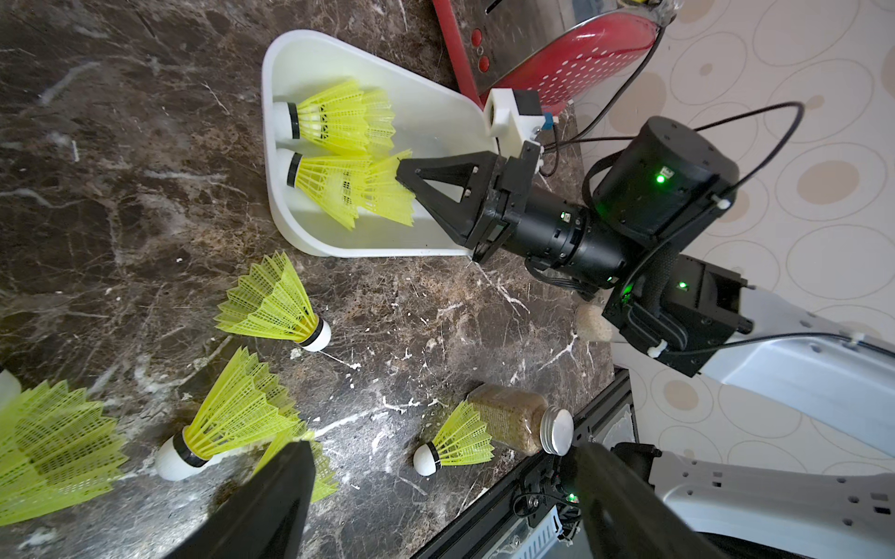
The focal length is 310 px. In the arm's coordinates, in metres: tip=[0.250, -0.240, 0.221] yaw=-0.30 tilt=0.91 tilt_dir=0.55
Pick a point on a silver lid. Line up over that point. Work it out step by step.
Silver lid: pixel (557, 426)
Going straight down, the gripper lands at: (275, 380)
Offset right in the image ≈ 0.233 m
Offset up in the image ≈ -0.049 m
Image right, in the arm's axes = (cos(yaw), sin(yaw)) = (cos(-0.30), sin(-0.30)) = (0.955, -0.296)
Image up, in the arm's axes = (-sin(yaw), cos(yaw)) = (0.296, 0.955)
Move = offset right × image right + offset up × image up = 0.233 × (0.955, -0.296) + (-0.049) × (0.296, 0.955) = (0.208, -0.116) m
Target = tip + move = (0.250, -0.240) + (0.208, -0.116) = (0.458, -0.356) m
Distance to move = √(0.208² + (-0.116)²) = 0.238 m
Lined up before the move (within 0.02 m)? 0.238 ≥ 0.02, so no
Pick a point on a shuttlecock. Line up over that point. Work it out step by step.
Shuttlecock: pixel (461, 445)
Going straight down, the gripper lands at: (275, 380)
Offset right in the image ≈ 0.172 m
Offset up in the image ≈ -0.071 m
Image right, in the arm's axes = (cos(yaw), sin(yaw)) = (cos(-0.30), sin(-0.30)) = (0.955, -0.296)
Image up, in the arm's axes = (-sin(yaw), cos(yaw)) = (0.296, 0.955)
Move = offset right × image right + offset up × image up = 0.172 × (0.955, -0.296) + (-0.071) × (0.296, 0.955) = (0.143, -0.119) m
Target = tip + move = (0.250, -0.240) + (0.143, -0.119) = (0.393, -0.359) m
Distance to move = √(0.143² + (-0.119)²) = 0.186 m
Lined up before the move (within 0.02 m)? 0.186 ≥ 0.02, so no
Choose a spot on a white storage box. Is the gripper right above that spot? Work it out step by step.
White storage box: pixel (309, 61)
Going straight down, the gripper lands at: (275, 380)
Offset right in the image ≈ -0.008 m (as if seen from straight overhead; perspective puts the point's pixel right of the landing spot)
Offset up in the image ≈ 0.227 m
Image right, in the arm's axes = (cos(yaw), sin(yaw)) = (cos(-0.30), sin(-0.30)) = (0.955, -0.296)
Image up, in the arm's axes = (-sin(yaw), cos(yaw)) = (0.296, 0.955)
Move = offset right × image right + offset up × image up = -0.008 × (0.955, -0.296) + 0.227 × (0.296, 0.955) = (0.060, 0.219) m
Target = tip + move = (0.250, -0.240) + (0.060, 0.219) = (0.310, -0.021) m
Distance to move = √(0.060² + 0.219²) = 0.227 m
Lined up (within 0.02 m)? 0.227 ≥ 0.02, so no
